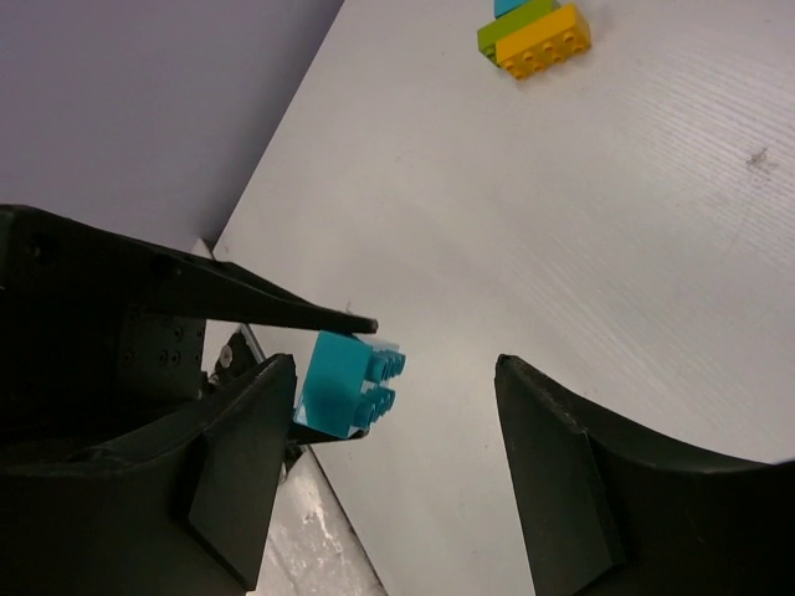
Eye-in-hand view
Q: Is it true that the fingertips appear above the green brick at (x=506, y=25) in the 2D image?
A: no
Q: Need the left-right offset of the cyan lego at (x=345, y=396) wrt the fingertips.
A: left by 0.016 metres
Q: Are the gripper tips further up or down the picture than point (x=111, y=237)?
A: down
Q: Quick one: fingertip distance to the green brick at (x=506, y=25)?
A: roughly 0.342 metres
